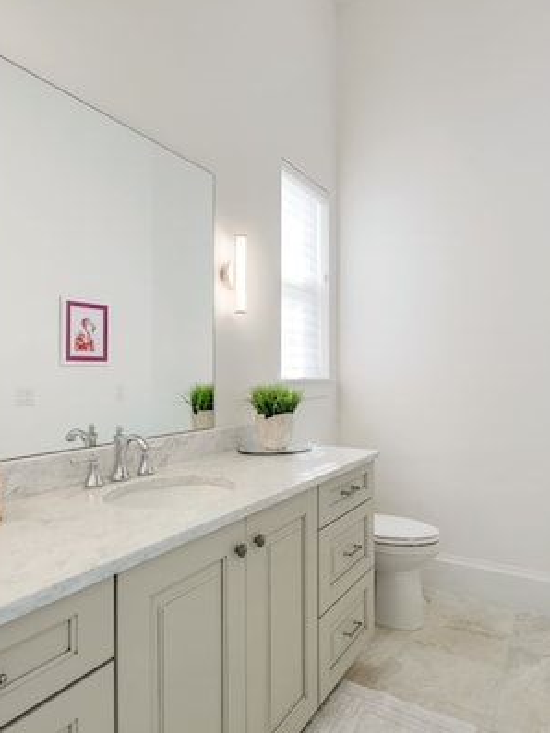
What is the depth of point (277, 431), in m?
2.06
